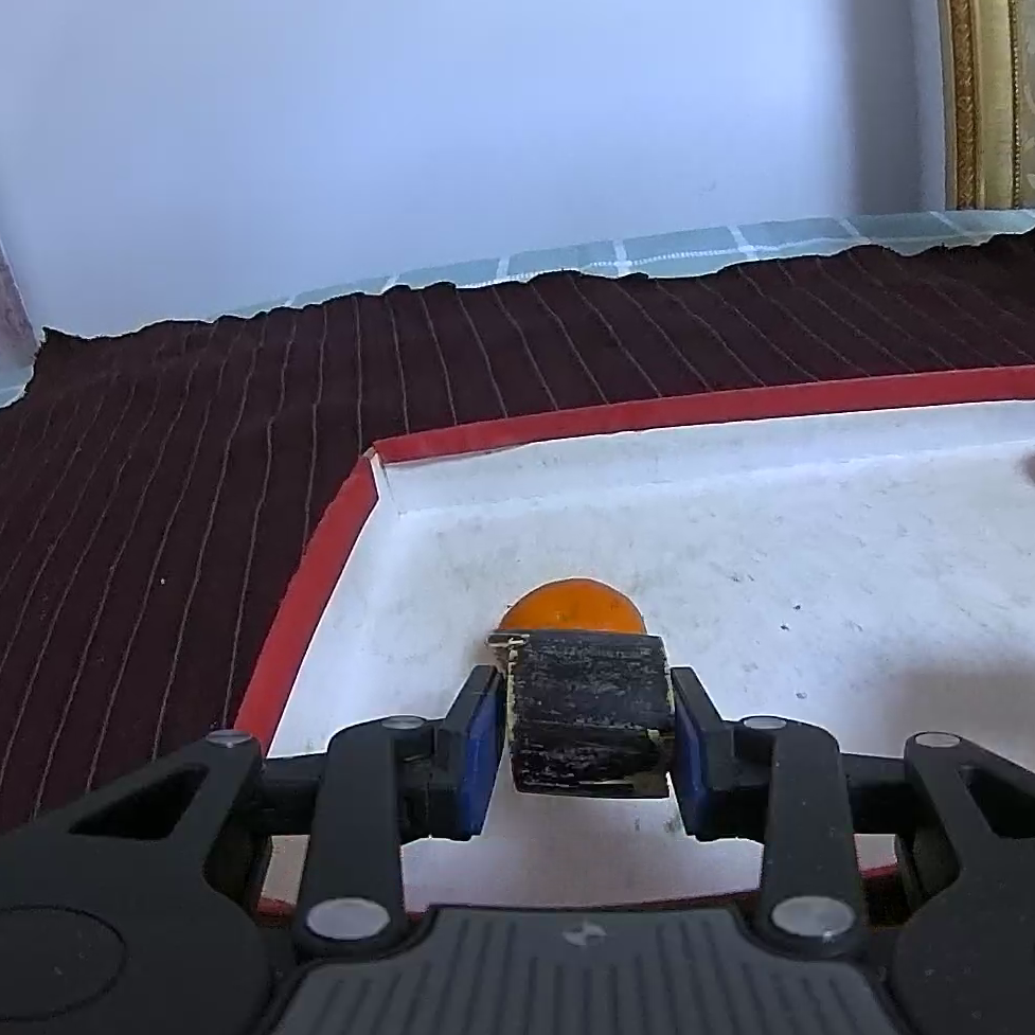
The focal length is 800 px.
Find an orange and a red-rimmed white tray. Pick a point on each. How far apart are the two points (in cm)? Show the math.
Orange: pixel (569, 605), depth ≈ 21.4 cm
Red-rimmed white tray: pixel (875, 561), depth ≈ 25.8 cm
Offset across the image ≈ 10.3 cm
Depth offset = 25.8 - 21.4 = 4.4 cm
Total distance = sqrt(offset across the image^2 + depth offset^2) = sqrt(10.3^2 + 4.4^2) = 11.2 cm
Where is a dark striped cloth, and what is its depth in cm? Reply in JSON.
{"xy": [81, 605], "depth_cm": 29.9}
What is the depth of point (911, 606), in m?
0.239
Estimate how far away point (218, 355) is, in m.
0.519
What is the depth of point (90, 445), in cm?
43.7
